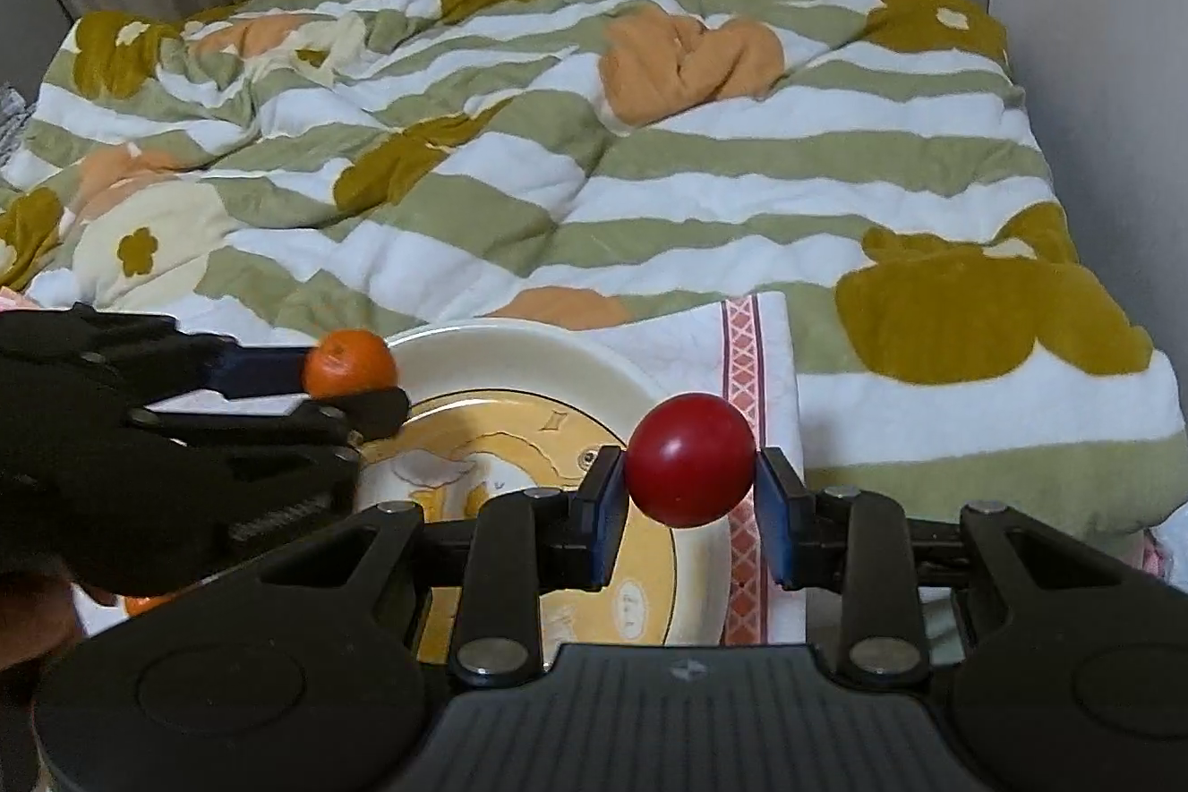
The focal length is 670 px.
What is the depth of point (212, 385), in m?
0.186
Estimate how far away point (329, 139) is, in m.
0.717
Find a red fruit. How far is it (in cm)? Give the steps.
Location: (694, 450)
Edge pixels: (641, 510), (739, 412)
Span in the image = sqrt((739 - 641)^2 + (510 - 412)^2) = 139 px
Physical span ≈ 3.0 cm
Depth = focal length * physical span / span in the image = 670 * 3.0 / 139 = 14.5 cm
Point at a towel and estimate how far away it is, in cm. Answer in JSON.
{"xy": [729, 349], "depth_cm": 30.6}
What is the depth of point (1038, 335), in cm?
38.4
